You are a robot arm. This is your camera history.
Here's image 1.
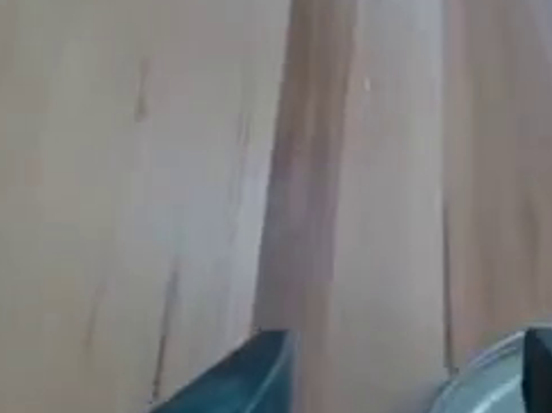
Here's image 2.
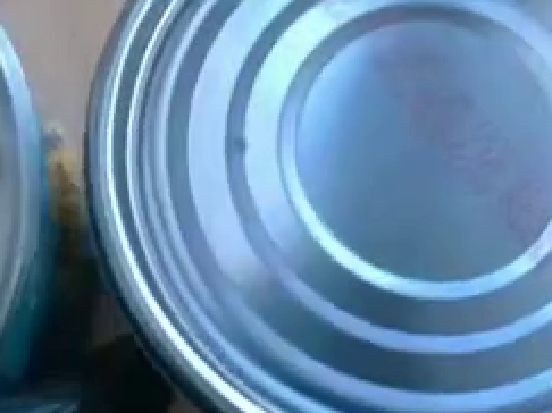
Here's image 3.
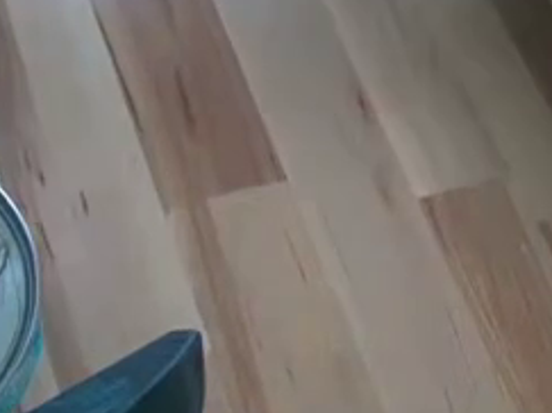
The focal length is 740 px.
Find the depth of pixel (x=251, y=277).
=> The depth is 9.2 in.
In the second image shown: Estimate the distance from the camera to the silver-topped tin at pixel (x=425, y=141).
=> About 3.4 in from the camera.
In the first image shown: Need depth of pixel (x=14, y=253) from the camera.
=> Maybe 5.8 in.
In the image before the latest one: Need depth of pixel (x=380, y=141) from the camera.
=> The camera is 3.4 in from pixel (x=380, y=141).
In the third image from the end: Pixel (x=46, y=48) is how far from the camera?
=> The camera is 6.6 in from pixel (x=46, y=48).
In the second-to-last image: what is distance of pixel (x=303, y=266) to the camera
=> Approximately 3.3 in.
